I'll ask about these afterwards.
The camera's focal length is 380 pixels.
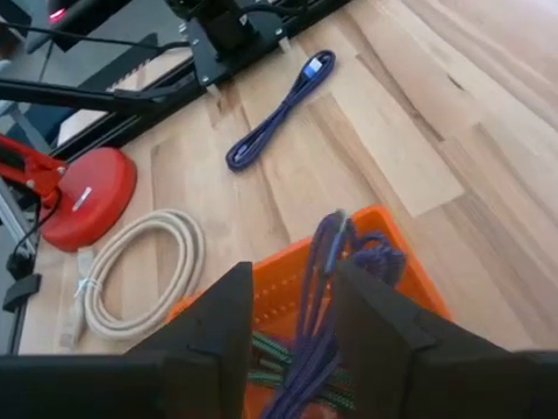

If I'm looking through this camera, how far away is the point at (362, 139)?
343 millimetres, roughly.
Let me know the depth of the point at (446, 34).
Approximately 365 millimetres.
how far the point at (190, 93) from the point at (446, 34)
Around 307 millimetres, point to point.
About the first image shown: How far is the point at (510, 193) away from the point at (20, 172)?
486 millimetres
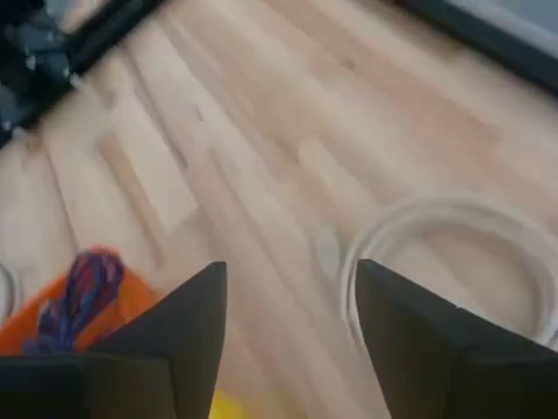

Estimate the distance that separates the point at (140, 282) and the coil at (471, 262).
Somewhere around 230 millimetres.
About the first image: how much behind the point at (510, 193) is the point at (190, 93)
Depth difference is 234 millimetres.
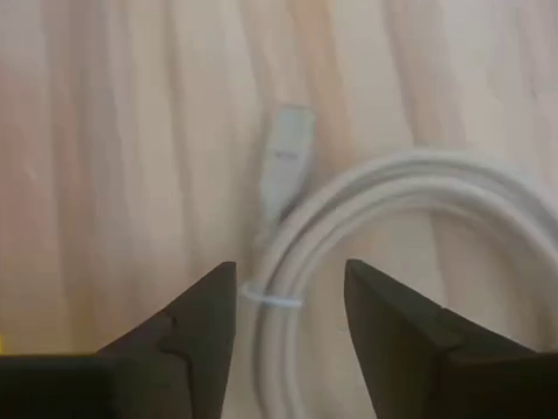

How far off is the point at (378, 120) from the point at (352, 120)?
Approximately 10 millimetres.
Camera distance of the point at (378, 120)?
It's 154 millimetres away.
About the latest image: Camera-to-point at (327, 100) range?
It's roughly 153 millimetres from the lens.
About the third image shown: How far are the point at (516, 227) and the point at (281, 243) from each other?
It comes to 94 millimetres.
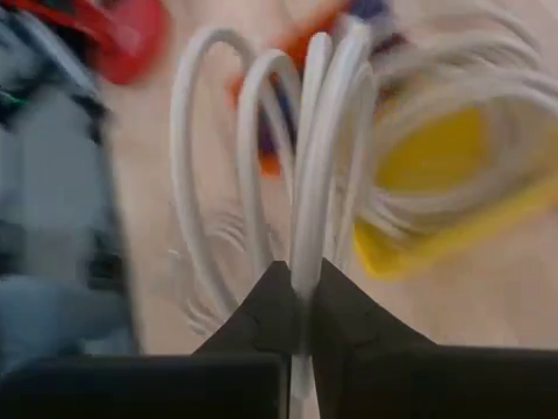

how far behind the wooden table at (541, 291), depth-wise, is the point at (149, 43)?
255 millimetres.
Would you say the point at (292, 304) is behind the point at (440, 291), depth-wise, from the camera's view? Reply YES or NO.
NO
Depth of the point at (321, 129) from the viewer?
It's 90 millimetres away.
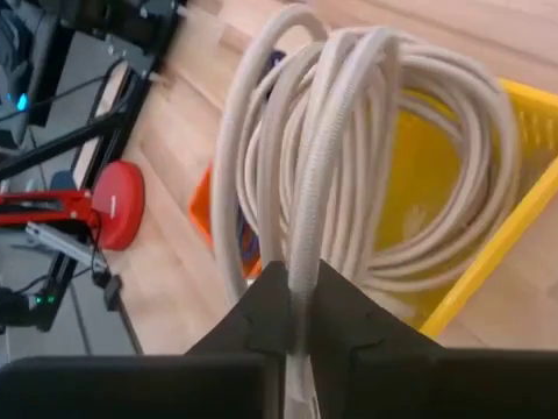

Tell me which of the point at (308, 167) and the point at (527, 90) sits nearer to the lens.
The point at (308, 167) is closer to the camera.
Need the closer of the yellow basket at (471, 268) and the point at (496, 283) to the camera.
Going with the yellow basket at (471, 268).
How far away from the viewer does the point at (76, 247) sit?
Approximately 623 millimetres.
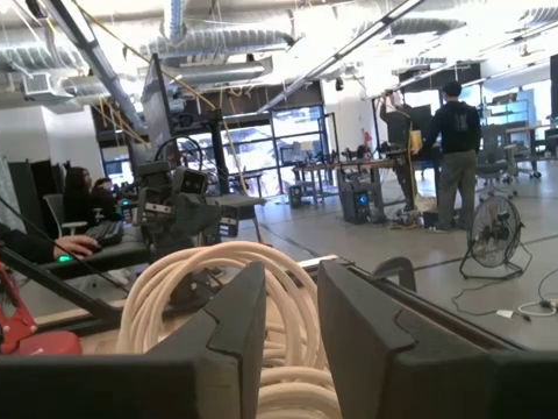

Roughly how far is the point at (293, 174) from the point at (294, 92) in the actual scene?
1209 millimetres or so.
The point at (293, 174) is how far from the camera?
The camera is 5797 millimetres from the point at (293, 174).
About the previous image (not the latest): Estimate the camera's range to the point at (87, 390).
Roughly 34 millimetres from the viewpoint.
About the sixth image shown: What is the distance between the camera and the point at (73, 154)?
Close to 4836 millimetres.
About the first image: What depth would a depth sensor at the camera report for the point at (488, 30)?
The camera is 345 millimetres from the point at (488, 30).
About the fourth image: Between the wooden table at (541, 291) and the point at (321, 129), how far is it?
Looks like 275 millimetres.
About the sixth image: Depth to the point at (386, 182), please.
Somewhere near 5649 millimetres.
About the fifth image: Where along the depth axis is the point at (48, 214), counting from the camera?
About 540 millimetres from the camera.
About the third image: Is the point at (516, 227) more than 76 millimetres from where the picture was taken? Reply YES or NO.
YES
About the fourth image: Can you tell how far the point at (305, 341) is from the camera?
It's about 91 millimetres away.
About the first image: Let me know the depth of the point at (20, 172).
Around 421 millimetres.
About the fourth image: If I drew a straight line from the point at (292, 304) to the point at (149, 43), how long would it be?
It comes to 560 millimetres.
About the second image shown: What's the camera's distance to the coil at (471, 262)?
Its depth is about 247 millimetres.
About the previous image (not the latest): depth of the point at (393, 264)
Approximately 231 millimetres.
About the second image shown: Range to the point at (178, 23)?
The point at (178, 23) sits about 464 millimetres away.
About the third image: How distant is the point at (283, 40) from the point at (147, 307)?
About 118 millimetres apart.
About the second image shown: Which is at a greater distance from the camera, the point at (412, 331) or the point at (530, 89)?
The point at (530, 89) sits farther back.
